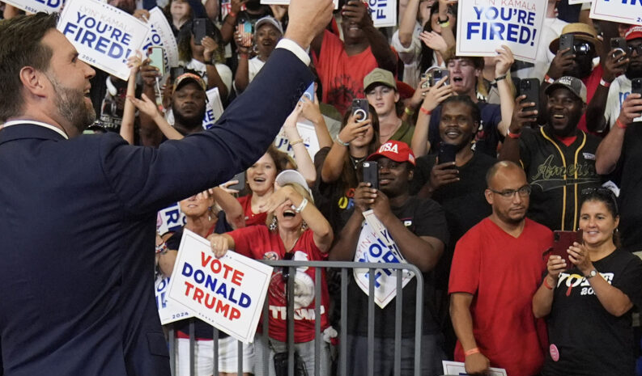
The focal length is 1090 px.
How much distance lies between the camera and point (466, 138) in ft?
20.3

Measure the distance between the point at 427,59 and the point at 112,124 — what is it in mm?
2198

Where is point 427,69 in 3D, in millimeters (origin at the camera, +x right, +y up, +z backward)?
(719, 808, -7485)

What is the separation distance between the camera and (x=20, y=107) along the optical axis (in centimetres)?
247

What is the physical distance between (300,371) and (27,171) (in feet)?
11.0

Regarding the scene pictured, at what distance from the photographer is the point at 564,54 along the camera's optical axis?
6288 millimetres

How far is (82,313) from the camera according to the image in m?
2.39

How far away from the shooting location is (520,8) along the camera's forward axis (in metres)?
6.54

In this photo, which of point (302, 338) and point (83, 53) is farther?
point (83, 53)

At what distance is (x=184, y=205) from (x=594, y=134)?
7.68 feet

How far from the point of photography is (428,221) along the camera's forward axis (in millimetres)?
5668

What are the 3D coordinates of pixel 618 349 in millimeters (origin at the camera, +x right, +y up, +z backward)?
(1404, -764, -5224)

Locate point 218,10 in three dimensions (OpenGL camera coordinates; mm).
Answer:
(-815, 1422, -8725)

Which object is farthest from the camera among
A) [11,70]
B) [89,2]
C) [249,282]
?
[89,2]

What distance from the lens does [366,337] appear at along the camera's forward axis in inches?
218

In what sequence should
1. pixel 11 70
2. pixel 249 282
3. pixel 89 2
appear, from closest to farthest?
pixel 11 70, pixel 249 282, pixel 89 2

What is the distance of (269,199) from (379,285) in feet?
2.89

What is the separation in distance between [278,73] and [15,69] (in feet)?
1.99

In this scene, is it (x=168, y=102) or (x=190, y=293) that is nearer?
(x=190, y=293)

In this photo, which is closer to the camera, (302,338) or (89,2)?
(302,338)

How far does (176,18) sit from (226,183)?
3057 millimetres

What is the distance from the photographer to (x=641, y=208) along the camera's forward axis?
227 inches

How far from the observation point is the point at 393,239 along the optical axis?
551cm
